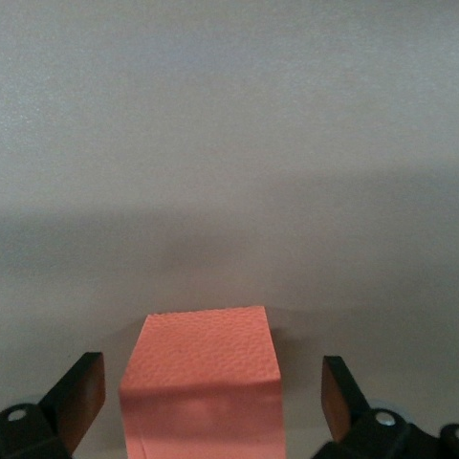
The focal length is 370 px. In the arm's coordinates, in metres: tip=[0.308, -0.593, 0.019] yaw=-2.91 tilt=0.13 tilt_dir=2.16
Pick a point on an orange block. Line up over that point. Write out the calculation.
Orange block: pixel (201, 382)
Going straight down, the gripper lands at: (214, 373)
Error right in the picture ≈ -0.003 m
Error up in the picture ≈ 0.017 m, after correcting for the viewing angle (in raw pixels, the point is below the landing spot)
Picture right, in the arm's axes = (cos(yaw), sin(yaw)) = (cos(-2.91), sin(-2.91)) = (-0.973, -0.230)
Picture up, in the arm's axes = (-sin(yaw), cos(yaw)) = (0.230, -0.973)
Move = error right · picture right + error up · picture up = -0.003 · (-0.973, -0.230) + 0.017 · (0.230, -0.973) = (0.007, -0.016) m
Goal = tip + move = (0.308, -0.593) + (0.007, -0.016) = (0.315, -0.609) m
Distance to move = √(0.007² + (-0.016)²) = 0.017 m
Lined up before moving (within 0.02 m)? 0.017 < 0.02, so yes
